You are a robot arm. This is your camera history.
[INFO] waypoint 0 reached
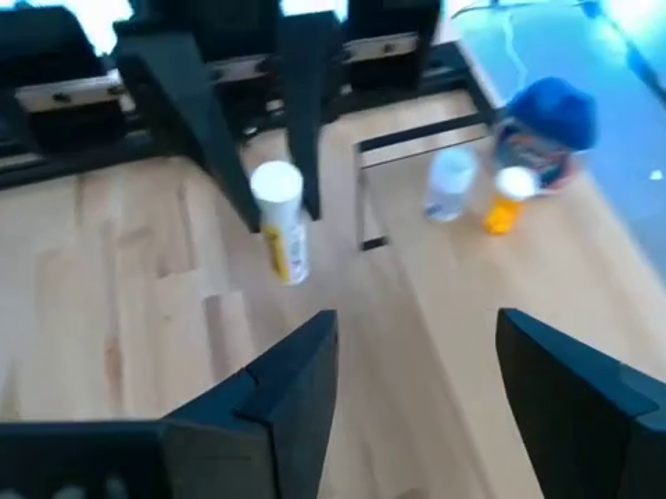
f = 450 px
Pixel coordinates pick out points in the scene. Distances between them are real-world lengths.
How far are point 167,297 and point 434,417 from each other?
31.8 cm
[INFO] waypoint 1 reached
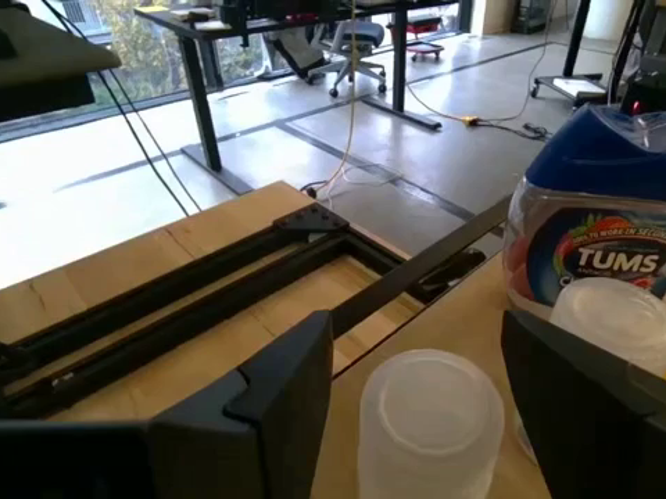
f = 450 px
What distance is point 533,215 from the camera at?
16.4 cm
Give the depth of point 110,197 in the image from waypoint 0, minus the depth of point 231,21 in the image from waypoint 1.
-130.3 cm
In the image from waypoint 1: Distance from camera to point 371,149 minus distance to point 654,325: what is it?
262.3 cm
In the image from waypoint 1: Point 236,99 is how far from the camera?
350.5 cm
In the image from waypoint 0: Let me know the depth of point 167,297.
52.2 cm
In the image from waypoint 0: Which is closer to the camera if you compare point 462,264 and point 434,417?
point 462,264
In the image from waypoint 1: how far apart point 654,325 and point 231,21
208.8 cm
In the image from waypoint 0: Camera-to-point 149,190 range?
59.4 cm
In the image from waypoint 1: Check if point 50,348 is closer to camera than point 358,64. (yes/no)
yes
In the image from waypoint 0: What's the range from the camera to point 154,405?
46.6 cm
